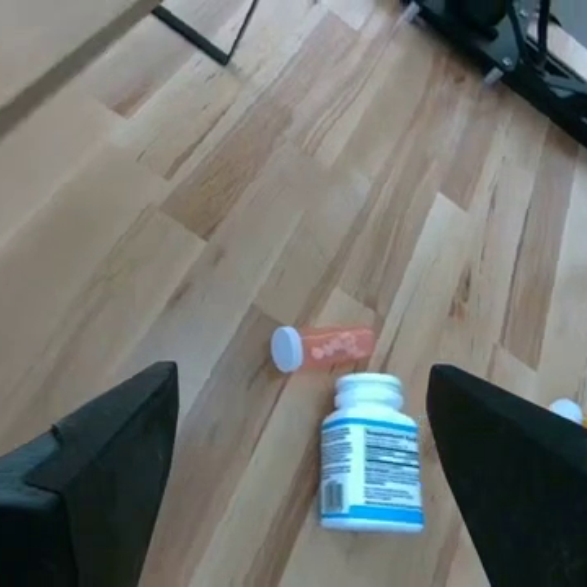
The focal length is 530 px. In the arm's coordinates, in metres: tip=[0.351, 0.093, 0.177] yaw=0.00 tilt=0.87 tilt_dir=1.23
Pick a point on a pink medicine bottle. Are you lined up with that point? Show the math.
Pink medicine bottle: pixel (304, 348)
Where the gripper would land if lowered vertically: (147, 488)
Gap right in the picture ~ 0.088 m
Gap up in the picture ~ 0.086 m
Picture right, in the arm's axes = (cos(yaw), sin(yaw)) = (cos(0.00), sin(0.00)) = (1.000, 0.000)
Picture up, in the arm's axes = (-sin(yaw), cos(yaw)) = (0.000, 1.000)
Move = gap right * picture right + gap up * picture up = 0.088 * (1.000, 0.000) + 0.086 * (0.000, 1.000) = (0.088, 0.086) m
Target = tip + move = (0.351, 0.093) + (0.088, 0.086) = (0.439, 0.179) m
Length of the move = sqrt(0.088**2 + 0.086**2) = 0.123 m
Lined up (within 0.02 m)? 0.123 >= 0.02, so no
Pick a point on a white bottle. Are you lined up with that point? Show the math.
White bottle: pixel (369, 489)
Where the gripper would land if lowered vertically: (147, 488)
Gap right in the picture ~ 0.108 m
Gap up in the picture ~ 0.000 m
Picture right, in the arm's axes = (cos(yaw), sin(yaw)) = (cos(0.00), sin(0.00)) = (1.000, 0.000)
Picture up, in the arm's axes = (-sin(yaw), cos(yaw)) = (0.000, 1.000)
Move = gap right * picture right + gap up * picture up = 0.108 * (1.000, 0.000) + 0.000 * (0.000, 1.000) = (0.108, 0.000) m
Target = tip + move = (0.351, 0.093) + (0.108, 0.000) = (0.459, 0.093) m
Length of the move = sqrt(0.108**2 + 0.000**2) = 0.108 m
Lined up (within 0.02 m)? 0.108 >= 0.02, so no
